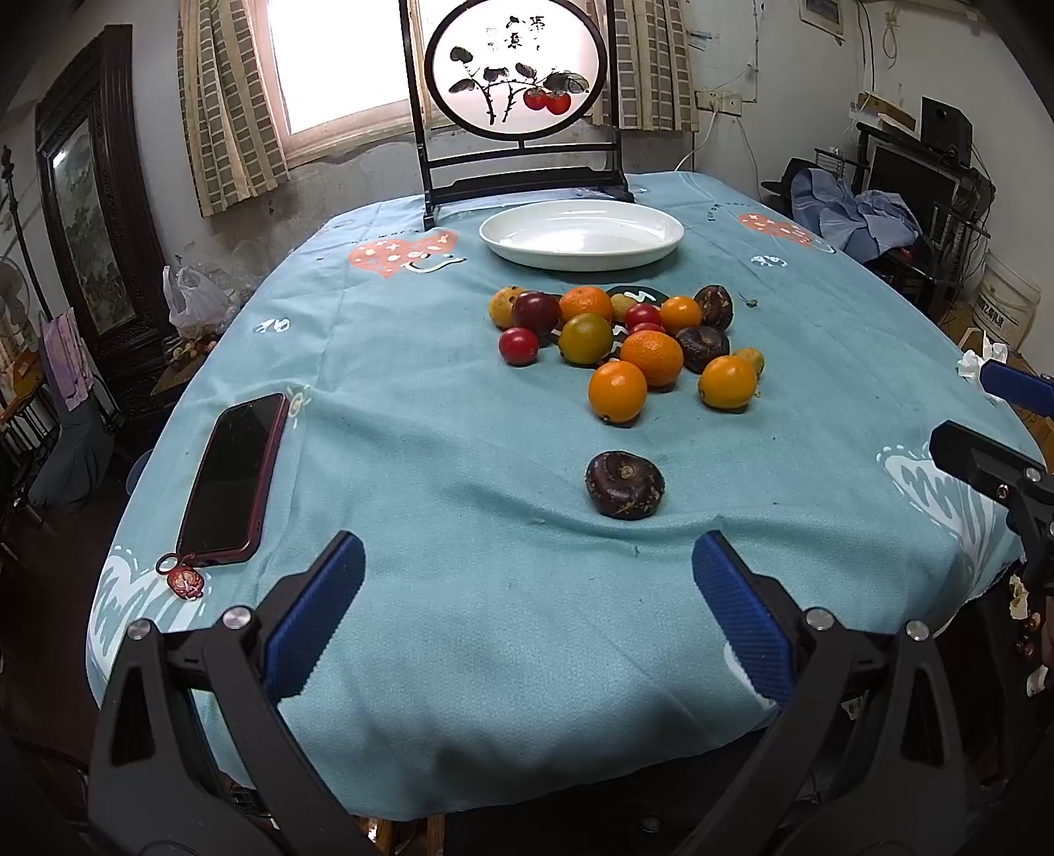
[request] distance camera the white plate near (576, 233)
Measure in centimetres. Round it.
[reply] 51 cm
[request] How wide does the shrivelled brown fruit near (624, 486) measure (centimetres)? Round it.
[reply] 4 cm
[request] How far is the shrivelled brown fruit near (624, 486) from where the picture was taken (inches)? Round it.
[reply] 8 in
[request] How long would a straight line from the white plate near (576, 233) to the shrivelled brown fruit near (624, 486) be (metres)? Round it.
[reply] 0.42 m
